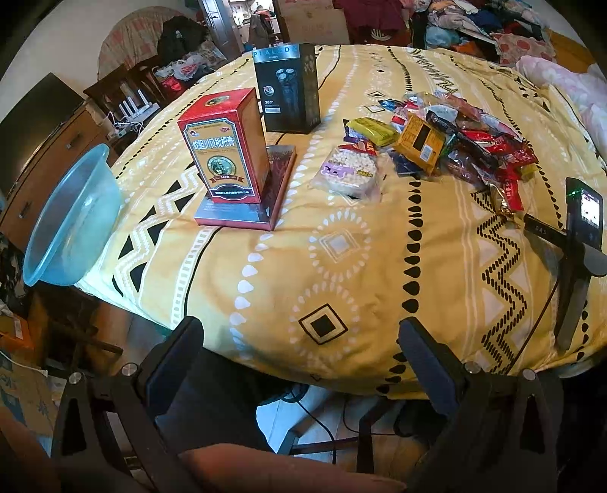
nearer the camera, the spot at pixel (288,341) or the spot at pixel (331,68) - The spot at pixel (288,341).
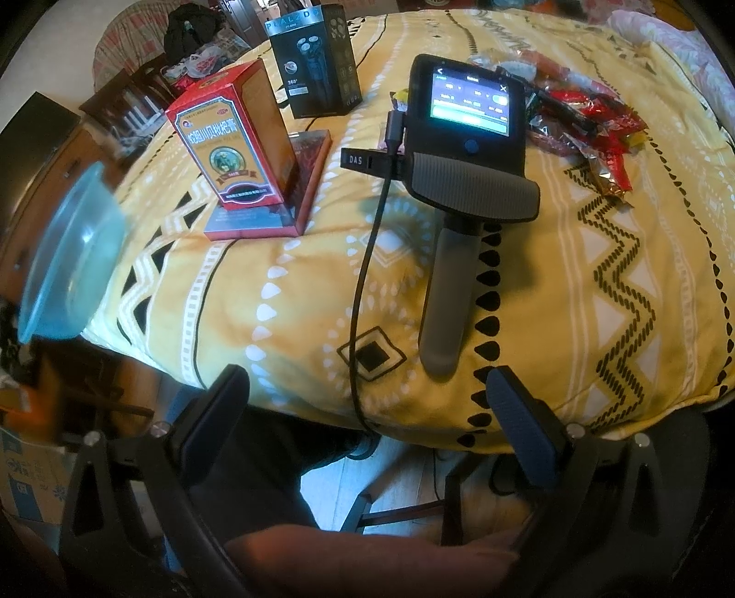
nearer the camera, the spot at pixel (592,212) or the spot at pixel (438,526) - The spot at pixel (592,212).
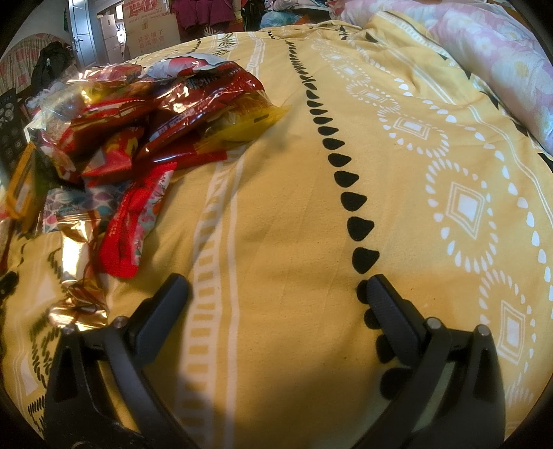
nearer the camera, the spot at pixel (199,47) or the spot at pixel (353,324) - The spot at pixel (353,324).
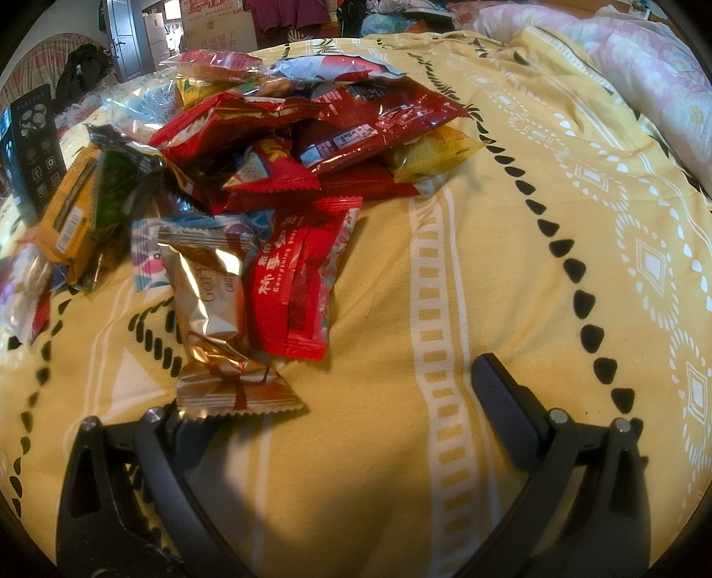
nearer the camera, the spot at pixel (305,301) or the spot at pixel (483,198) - The spot at pixel (305,301).
